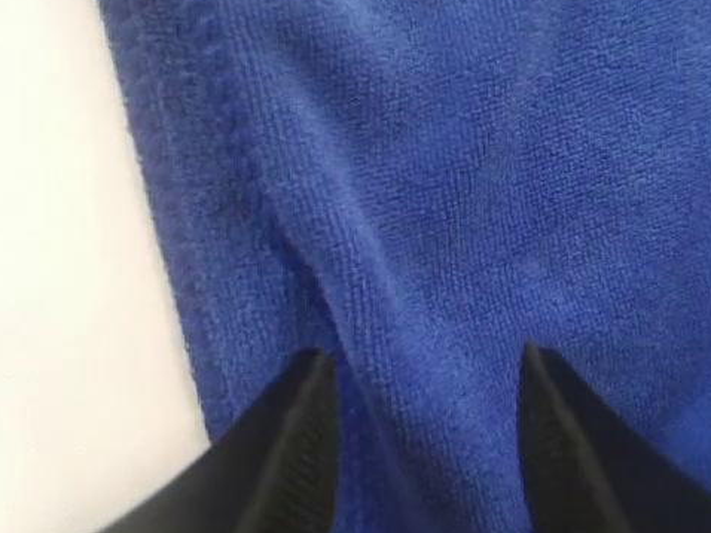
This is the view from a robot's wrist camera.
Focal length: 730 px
### After going 0.02 meters forward, am I still short of the blue towel located at column 539, row 106? (yes/no)
Yes

### How far laterally do the gripper fingers have to travel to be aligned with the blue towel located at column 539, row 106? In metres, please. Reply in plain English.
For the blue towel located at column 539, row 106: 0.023 meters to the right.

### in gripper frame, up/down to the blue towel located at column 539, row 106? In metres, please. Tell me briefly.
Should be 0.039 meters up.

